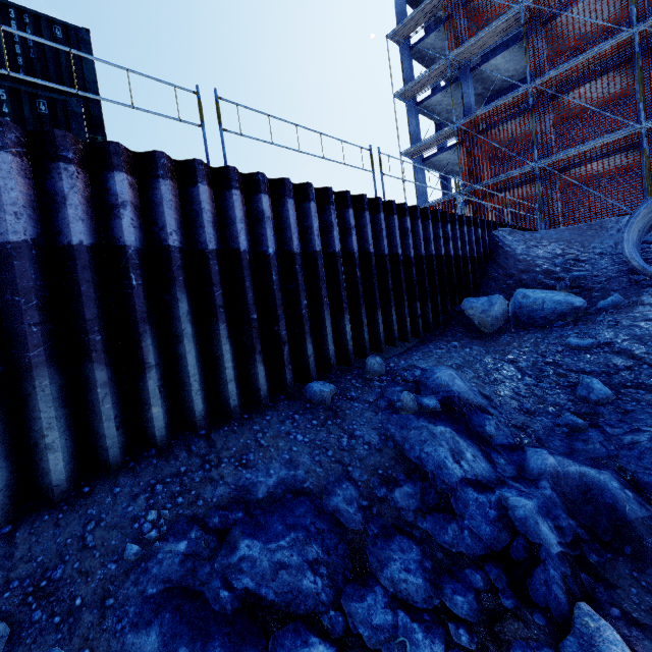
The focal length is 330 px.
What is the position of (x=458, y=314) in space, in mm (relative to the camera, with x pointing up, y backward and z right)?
(315, -8773, 3578)

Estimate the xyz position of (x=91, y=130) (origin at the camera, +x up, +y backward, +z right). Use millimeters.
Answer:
(4755, -7945, -5723)

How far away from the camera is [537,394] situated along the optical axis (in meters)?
5.41

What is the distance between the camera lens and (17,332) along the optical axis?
3279mm

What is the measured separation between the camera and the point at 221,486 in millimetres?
3688

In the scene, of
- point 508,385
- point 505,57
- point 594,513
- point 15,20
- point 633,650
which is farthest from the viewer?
point 505,57

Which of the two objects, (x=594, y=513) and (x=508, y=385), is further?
(x=508, y=385)

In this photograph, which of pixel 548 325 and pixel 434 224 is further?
pixel 434 224

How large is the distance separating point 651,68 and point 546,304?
16849mm

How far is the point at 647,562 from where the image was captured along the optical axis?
3.09 meters

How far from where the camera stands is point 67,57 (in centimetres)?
772

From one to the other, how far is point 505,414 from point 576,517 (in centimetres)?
173

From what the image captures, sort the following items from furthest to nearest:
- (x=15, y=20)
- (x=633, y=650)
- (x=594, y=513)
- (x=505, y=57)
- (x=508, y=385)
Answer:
(x=505, y=57) → (x=15, y=20) → (x=508, y=385) → (x=594, y=513) → (x=633, y=650)

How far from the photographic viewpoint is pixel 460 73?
21.0 meters

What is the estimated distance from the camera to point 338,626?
8.95ft

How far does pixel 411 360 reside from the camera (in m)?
6.29

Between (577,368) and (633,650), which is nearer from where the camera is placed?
(633,650)

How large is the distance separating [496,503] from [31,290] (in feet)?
17.7

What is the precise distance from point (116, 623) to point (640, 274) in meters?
11.6

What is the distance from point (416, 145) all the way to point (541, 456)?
82.6ft

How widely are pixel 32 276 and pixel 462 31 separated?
27.7m

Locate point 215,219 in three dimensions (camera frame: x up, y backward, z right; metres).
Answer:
(1.55, -4.76, -1.61)

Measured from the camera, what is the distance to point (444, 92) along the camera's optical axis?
2252 centimetres
